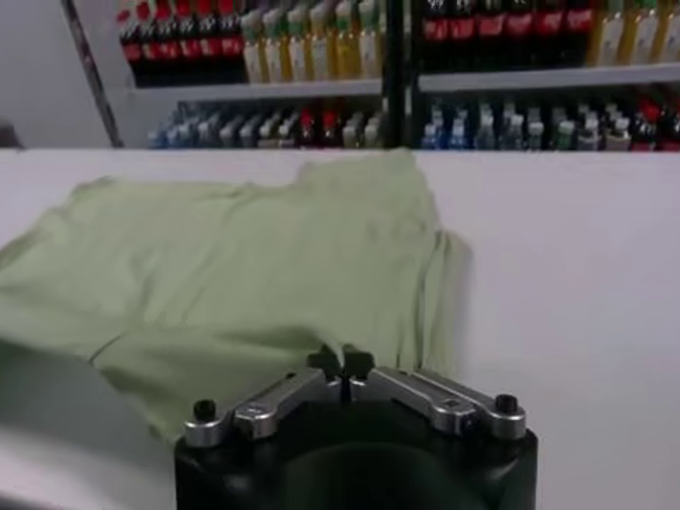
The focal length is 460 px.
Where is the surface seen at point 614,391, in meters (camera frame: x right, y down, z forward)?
(0.200, 0.099, 0.335)

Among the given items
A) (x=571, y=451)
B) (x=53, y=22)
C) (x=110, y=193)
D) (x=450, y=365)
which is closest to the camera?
(x=571, y=451)

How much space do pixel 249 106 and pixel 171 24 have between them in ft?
1.364

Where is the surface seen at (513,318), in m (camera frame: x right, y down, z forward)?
(0.151, 0.055, 0.404)

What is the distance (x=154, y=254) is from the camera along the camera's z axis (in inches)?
21.16

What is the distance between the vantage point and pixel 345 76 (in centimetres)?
137.8

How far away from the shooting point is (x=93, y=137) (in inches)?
97.11

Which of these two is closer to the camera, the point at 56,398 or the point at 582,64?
the point at 56,398

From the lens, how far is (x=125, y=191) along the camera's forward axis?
688 mm

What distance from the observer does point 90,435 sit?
1.119 ft

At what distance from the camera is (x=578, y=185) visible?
0.581m

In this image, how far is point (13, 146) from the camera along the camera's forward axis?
2621mm

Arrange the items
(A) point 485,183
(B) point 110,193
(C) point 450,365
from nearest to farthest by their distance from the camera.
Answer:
(C) point 450,365, (A) point 485,183, (B) point 110,193

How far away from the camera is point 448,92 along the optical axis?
1520 millimetres

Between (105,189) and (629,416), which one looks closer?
(629,416)

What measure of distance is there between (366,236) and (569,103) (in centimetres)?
122.3

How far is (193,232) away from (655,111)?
1.270 metres

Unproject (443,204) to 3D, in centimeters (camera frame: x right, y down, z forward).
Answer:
(12.8, -6.2, 57.1)

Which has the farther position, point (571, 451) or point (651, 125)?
point (651, 125)

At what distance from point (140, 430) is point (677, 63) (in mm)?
1420

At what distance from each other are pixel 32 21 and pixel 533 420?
8.985ft

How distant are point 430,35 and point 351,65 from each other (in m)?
0.239

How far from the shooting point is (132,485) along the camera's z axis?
1.005ft
